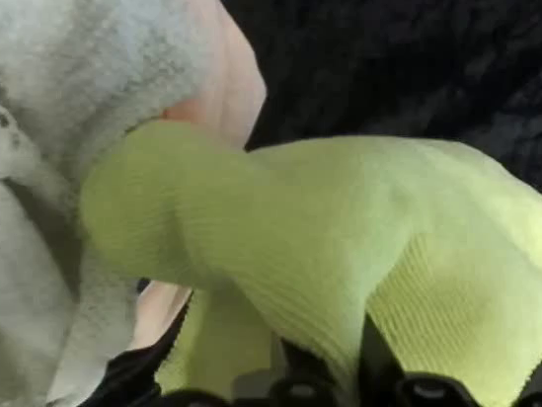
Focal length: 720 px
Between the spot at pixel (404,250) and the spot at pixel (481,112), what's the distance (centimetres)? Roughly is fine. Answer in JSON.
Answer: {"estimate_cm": 24}
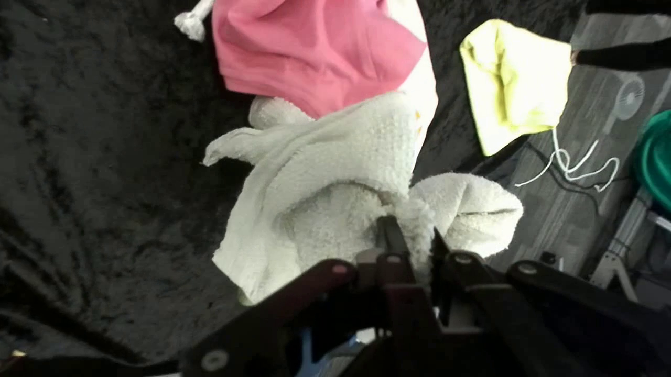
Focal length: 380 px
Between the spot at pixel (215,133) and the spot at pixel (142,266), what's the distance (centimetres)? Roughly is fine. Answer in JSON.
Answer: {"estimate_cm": 15}
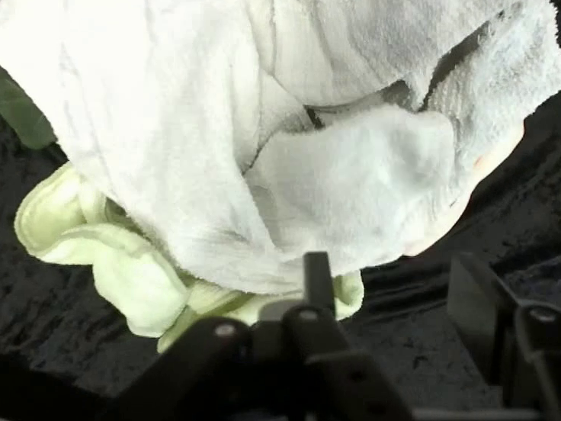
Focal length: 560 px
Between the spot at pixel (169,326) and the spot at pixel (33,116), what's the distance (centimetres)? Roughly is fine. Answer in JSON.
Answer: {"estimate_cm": 16}
